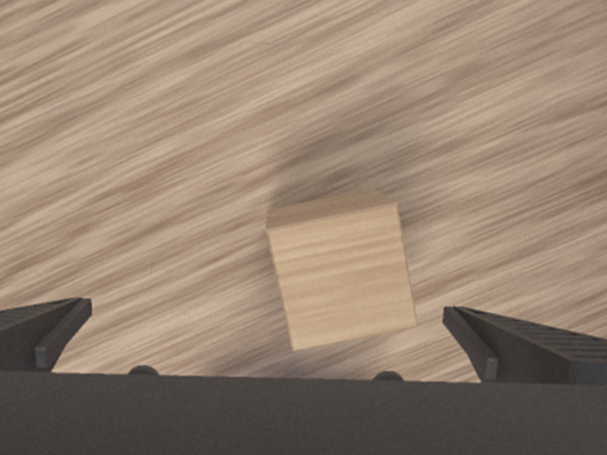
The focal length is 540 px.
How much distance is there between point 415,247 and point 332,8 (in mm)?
119

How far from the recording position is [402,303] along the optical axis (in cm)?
21.9

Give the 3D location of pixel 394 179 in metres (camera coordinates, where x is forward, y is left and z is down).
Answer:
(0.262, -0.043, -0.023)

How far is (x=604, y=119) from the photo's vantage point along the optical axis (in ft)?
0.862

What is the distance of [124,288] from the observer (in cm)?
26.5

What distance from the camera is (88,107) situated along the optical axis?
24.8 centimetres

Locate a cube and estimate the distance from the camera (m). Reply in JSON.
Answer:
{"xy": [341, 268], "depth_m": 0.215}

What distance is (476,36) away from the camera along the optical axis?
0.252 meters

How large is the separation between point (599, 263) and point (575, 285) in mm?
15

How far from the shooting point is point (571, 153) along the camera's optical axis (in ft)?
0.869

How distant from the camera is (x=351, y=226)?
0.696ft

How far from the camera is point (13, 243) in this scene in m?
0.258

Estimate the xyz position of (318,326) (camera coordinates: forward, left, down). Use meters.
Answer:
(0.219, -0.006, 0.040)
